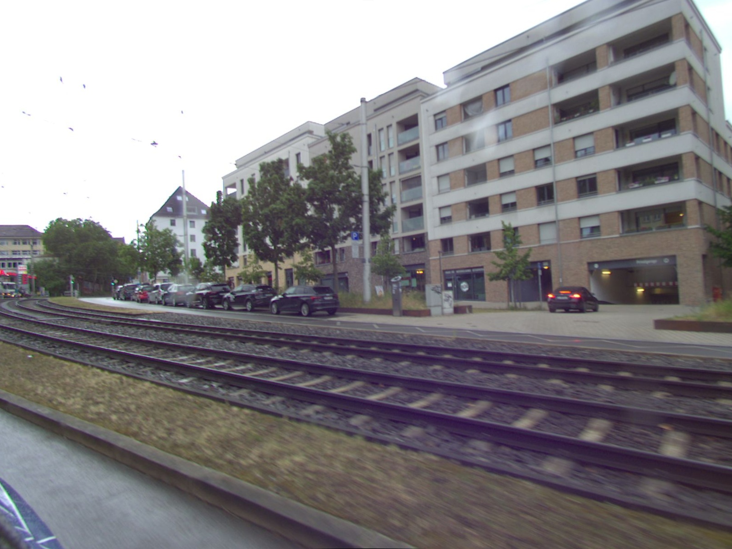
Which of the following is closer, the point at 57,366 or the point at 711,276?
the point at 57,366

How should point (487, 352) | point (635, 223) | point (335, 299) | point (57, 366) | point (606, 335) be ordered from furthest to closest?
point (635, 223), point (335, 299), point (606, 335), point (487, 352), point (57, 366)

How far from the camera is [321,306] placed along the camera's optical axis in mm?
21045

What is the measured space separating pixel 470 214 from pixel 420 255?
21.0 ft

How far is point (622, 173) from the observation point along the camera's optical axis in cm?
3223

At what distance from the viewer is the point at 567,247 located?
33549 millimetres

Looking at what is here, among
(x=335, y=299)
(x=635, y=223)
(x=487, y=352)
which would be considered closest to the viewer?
(x=487, y=352)

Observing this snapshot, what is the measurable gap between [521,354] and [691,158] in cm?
2715

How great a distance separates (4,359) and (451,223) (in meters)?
36.3

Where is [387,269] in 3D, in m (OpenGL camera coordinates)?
(1.79, 0.38, -37.36)

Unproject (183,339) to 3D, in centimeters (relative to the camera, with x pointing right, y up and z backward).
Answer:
(-471, -163, -1185)

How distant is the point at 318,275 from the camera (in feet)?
150

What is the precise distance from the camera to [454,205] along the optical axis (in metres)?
41.1

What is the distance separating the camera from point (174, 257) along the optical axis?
47347 mm

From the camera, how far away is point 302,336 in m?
12.3

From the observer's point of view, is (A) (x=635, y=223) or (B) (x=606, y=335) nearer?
(B) (x=606, y=335)

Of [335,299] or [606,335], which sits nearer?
[606,335]

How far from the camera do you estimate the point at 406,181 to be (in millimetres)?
47110

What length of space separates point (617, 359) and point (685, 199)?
2756 centimetres

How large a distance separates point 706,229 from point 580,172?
856 centimetres

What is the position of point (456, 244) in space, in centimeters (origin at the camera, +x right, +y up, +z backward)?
(812, 266, -4086)

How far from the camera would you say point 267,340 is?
12874mm

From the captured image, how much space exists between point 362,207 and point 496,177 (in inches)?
729
